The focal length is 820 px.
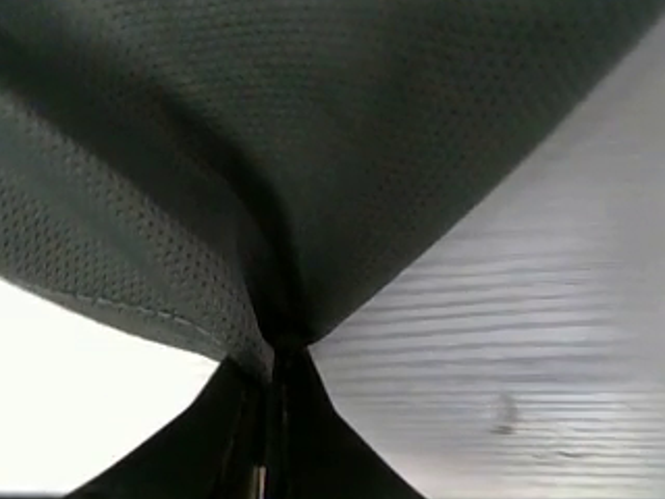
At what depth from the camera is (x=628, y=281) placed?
0.118 m

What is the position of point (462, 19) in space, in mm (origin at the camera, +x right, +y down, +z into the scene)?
(15, -26, 95)

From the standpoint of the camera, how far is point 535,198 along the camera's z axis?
4.34 inches

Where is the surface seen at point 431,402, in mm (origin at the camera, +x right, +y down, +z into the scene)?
(18, 28, 151)

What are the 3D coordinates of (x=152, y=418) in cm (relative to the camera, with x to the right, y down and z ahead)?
(-3.9, 3.7, 17.7)

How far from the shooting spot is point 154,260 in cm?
12.8

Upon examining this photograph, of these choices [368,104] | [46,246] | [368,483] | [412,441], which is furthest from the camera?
[412,441]

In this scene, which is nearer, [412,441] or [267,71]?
[267,71]

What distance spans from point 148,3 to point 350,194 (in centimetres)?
3.8

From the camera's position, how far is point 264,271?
12.9 centimetres

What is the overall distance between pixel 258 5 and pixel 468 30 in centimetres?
2.6

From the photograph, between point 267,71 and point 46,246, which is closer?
point 267,71

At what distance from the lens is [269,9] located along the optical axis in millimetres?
100

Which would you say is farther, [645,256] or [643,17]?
[645,256]

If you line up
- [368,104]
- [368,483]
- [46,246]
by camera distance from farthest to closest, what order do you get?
[46,246] → [368,104] → [368,483]

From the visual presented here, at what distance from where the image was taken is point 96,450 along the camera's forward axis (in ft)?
0.635

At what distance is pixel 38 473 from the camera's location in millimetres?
211

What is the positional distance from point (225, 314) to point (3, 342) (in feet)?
0.198

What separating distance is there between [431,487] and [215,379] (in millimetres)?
76

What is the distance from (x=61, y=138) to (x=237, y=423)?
49mm

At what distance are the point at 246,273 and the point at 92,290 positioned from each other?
0.100 ft

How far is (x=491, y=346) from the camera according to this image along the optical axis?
136mm

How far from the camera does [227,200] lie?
0.123 m
